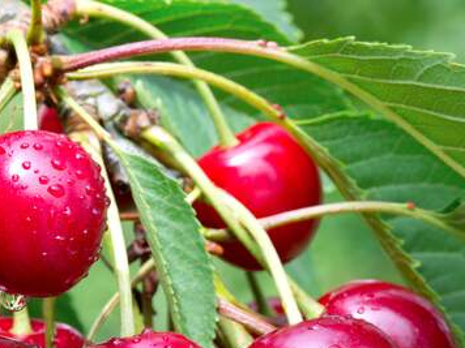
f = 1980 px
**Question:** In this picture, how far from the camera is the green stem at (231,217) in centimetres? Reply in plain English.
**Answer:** Estimated at 25.5 cm.

